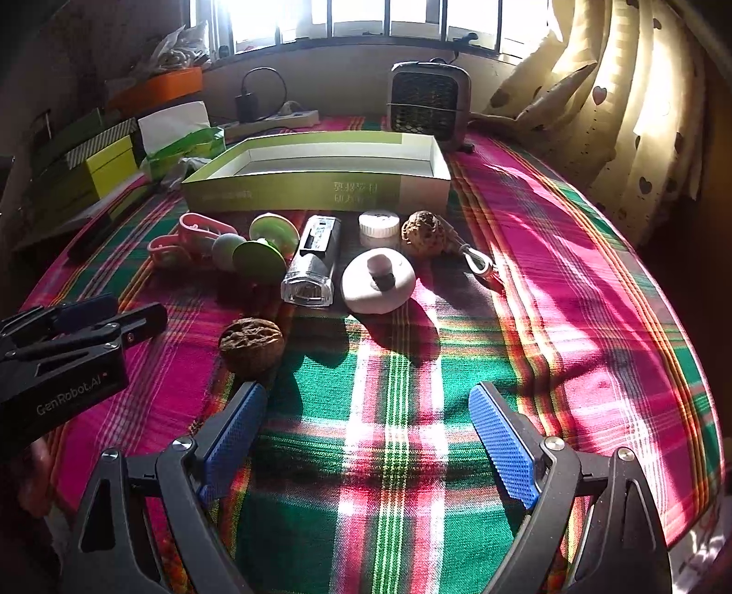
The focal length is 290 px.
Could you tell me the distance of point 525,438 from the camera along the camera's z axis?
6.8 cm

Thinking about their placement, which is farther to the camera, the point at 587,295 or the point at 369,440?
the point at 587,295

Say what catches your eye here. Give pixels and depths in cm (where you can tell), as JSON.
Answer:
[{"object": "walnut", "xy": [251, 344], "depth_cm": 11.0}, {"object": "small heater", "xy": [429, 101], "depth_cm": 31.3}, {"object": "grey ball", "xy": [227, 249], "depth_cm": 16.4}, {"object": "carved nut", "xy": [420, 233], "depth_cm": 16.7}, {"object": "clear case", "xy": [313, 261]}, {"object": "green spool", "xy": [267, 249], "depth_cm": 14.6}]

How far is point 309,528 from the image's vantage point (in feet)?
0.253

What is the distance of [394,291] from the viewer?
0.138m

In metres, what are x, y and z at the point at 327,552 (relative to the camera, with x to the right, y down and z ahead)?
(-0.014, 0.091, 0.070)

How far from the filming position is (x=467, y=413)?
0.110 metres

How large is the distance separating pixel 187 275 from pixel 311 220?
0.323 feet

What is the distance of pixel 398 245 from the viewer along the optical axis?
0.626 feet

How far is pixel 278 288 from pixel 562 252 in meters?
0.223

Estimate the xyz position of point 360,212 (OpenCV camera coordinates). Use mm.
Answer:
(-4, -69, 226)

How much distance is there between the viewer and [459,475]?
0.091 m

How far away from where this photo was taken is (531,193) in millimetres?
279

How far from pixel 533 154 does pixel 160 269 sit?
608 millimetres

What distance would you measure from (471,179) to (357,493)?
0.318 m

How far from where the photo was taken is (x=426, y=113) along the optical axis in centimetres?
32.7

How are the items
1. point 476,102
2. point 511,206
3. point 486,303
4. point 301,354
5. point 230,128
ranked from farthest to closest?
point 476,102, point 230,128, point 511,206, point 486,303, point 301,354

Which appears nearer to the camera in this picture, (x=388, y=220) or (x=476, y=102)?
(x=388, y=220)
